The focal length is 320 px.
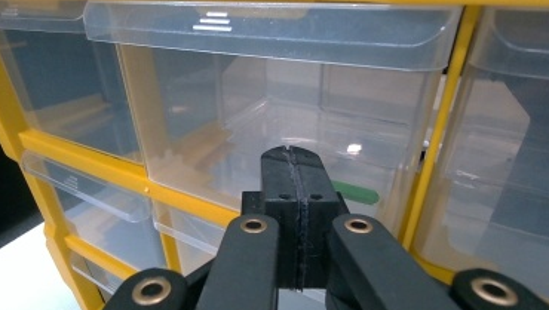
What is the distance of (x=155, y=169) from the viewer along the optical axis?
0.160m

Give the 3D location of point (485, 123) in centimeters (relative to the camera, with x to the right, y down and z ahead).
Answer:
(5.5, -0.8, 8.7)

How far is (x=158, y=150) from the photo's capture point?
0.157m

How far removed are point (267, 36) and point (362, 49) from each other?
0.088ft

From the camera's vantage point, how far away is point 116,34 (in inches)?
4.62

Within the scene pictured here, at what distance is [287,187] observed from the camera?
3.58 inches

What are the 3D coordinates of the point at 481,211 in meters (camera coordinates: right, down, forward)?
(0.063, 0.017, 0.101)

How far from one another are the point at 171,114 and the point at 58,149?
0.096 m

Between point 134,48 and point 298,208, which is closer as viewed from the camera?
point 298,208

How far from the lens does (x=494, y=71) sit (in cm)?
7.4

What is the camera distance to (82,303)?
0.292m

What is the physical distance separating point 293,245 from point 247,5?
69mm

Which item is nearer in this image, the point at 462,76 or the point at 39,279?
the point at 462,76

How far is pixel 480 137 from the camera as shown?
89mm

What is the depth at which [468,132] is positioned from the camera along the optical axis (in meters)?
0.090

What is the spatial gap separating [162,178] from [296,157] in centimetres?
7.8

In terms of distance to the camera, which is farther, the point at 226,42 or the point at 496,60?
the point at 226,42

